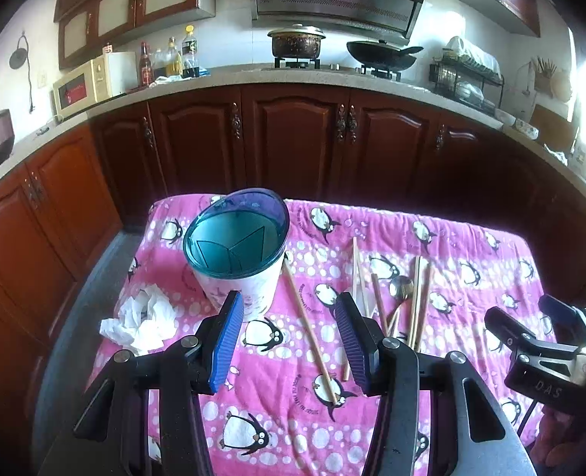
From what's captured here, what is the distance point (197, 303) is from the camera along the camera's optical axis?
0.316 meters

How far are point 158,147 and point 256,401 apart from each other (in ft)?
3.332

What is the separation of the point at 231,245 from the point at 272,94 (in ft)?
2.257

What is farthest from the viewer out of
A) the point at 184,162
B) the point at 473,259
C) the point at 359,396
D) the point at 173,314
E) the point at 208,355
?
the point at 184,162

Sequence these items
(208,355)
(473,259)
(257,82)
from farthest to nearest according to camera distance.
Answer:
(257,82) > (473,259) > (208,355)

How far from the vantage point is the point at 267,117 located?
2.614ft

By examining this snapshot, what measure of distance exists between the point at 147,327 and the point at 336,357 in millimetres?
239

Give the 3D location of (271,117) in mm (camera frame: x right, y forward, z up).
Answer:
(-77, 797, 450)

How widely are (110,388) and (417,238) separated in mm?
449

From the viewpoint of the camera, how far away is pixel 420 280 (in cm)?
35.4

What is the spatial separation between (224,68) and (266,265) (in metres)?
1.330

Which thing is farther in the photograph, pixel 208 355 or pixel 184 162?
pixel 184 162

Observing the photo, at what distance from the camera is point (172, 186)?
98.5 cm

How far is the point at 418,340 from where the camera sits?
273 mm

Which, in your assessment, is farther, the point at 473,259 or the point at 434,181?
the point at 434,181

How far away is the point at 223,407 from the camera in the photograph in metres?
0.206

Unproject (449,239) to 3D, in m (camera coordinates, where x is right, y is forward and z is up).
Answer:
(0.302, 0.384, -0.002)

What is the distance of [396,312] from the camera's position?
0.311m

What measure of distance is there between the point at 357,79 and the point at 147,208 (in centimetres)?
114.0

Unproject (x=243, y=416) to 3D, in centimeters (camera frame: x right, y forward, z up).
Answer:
(-5.4, 20.1, -19.6)

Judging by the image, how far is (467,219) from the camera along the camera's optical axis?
1030mm

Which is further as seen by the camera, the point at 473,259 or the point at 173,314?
the point at 473,259

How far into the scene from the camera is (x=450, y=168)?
88.1cm
